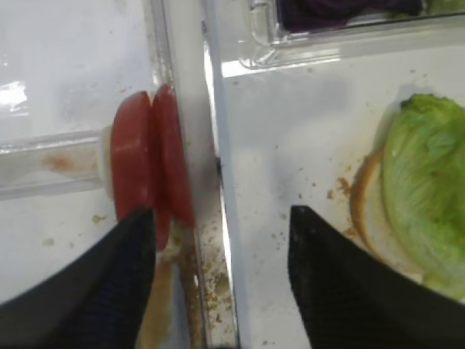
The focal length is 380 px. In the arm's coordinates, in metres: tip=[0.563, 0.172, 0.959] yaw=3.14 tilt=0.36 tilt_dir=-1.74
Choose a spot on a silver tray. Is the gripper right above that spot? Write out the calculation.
Silver tray: pixel (212, 156)
Spot straight below the gripper: (207, 184)
Gap right in the picture ≈ 0.003 m
Gap up in the picture ≈ 0.018 m
Picture right, in the arm's axes = (cos(yaw), sin(yaw)) = (cos(3.14), sin(3.14)) = (-1.000, 0.002)
Picture up, in the arm's axes = (-sin(yaw), cos(yaw)) = (-0.002, -1.000)
Move = gap right × picture right + gap up × picture up = 0.003 × (-1.000, 0.002) + 0.018 × (-0.002, -1.000) = (-0.003, -0.018) m
New position = tip + move = (0.563, 0.172) + (-0.003, -0.018) = (0.560, 0.154) m
Length of the move = √((-0.003)² + (-0.018)²) = 0.018 m
Lined up (within 0.02 m)? 0.018 < 0.02, so yes
